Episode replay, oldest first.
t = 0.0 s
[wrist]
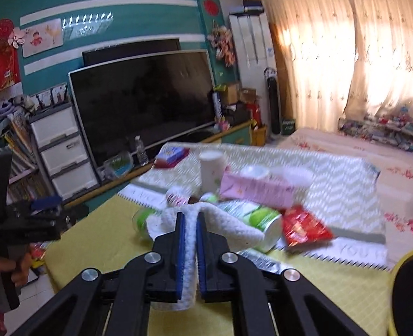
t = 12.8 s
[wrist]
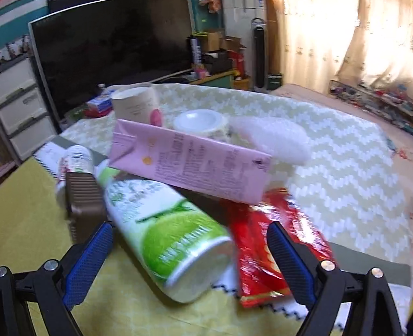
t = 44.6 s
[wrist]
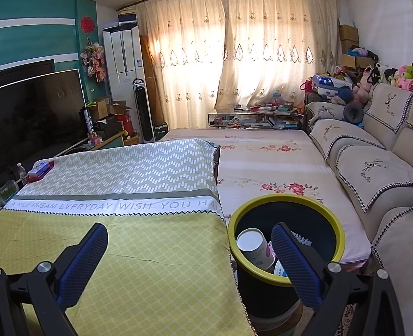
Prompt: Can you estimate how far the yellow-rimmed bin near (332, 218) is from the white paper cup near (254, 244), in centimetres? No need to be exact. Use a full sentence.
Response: From the white paper cup near (254, 244) to the yellow-rimmed bin near (332, 218) it is 18 cm.

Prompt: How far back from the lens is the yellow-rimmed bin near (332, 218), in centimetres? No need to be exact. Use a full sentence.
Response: From the viewpoint of this photo, the yellow-rimmed bin near (332, 218) is 34 cm away.

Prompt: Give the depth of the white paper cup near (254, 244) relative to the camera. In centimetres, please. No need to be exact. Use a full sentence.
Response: The white paper cup near (254, 244) has a depth from the camera of 34 cm.

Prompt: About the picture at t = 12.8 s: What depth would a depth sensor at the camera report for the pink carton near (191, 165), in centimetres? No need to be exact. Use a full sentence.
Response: The range from the camera to the pink carton near (191, 165) is 14 cm.

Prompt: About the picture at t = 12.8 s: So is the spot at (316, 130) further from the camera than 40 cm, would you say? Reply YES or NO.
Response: NO

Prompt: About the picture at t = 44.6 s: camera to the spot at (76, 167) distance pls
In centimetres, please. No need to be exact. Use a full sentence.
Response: From the lens, the spot at (76, 167) is about 54 cm away.

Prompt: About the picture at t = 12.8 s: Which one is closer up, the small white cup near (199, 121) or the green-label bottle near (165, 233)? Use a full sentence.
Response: The small white cup near (199, 121) and the green-label bottle near (165, 233) differ in depth, and the closer of them is the green-label bottle.

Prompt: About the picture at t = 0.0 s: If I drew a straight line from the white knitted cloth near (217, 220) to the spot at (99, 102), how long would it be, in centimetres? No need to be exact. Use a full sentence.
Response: Measured in 3D, the distance from the white knitted cloth near (217, 220) to the spot at (99, 102) is 160 cm.

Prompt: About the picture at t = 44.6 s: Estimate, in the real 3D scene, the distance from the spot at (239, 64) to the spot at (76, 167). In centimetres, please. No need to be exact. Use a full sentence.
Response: From the spot at (239, 64) to the spot at (76, 167) it is 263 cm.

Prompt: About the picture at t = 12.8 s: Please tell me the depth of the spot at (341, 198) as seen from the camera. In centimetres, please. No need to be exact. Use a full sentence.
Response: The spot at (341, 198) lies at roughly 18 cm from the camera.

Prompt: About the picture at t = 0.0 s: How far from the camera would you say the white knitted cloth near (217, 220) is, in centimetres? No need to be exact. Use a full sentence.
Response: The estimated depth of the white knitted cloth near (217, 220) from the camera is 14 cm.

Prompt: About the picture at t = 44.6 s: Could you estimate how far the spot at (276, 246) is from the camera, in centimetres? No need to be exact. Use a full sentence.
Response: The image puts the spot at (276, 246) at a depth of 10 cm.

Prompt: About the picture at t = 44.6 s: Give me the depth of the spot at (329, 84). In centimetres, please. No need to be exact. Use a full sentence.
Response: The distance between the camera and the spot at (329, 84) comes out to 181 cm.

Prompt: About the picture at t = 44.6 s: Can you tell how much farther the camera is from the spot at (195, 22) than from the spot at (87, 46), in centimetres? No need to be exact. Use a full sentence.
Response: The depth gap between the spot at (87, 46) and the farther spot at (195, 22) is 40 cm.

